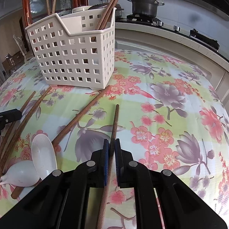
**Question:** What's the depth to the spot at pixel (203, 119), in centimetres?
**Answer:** 16 cm.

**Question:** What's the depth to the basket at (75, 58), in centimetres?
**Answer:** 15 cm.

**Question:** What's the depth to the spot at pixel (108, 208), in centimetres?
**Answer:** 8 cm.

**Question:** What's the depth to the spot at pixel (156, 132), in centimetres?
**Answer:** 14 cm.

